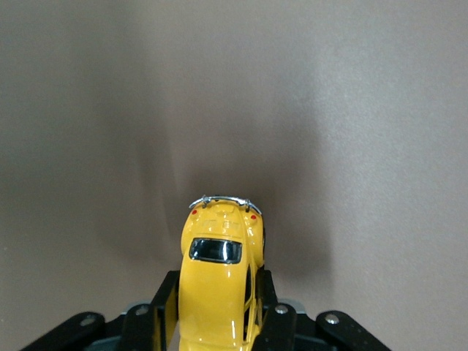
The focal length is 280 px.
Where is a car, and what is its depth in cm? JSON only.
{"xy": [223, 233], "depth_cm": 13.8}
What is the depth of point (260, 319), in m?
0.13
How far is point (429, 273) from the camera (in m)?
0.15
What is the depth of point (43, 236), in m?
0.19
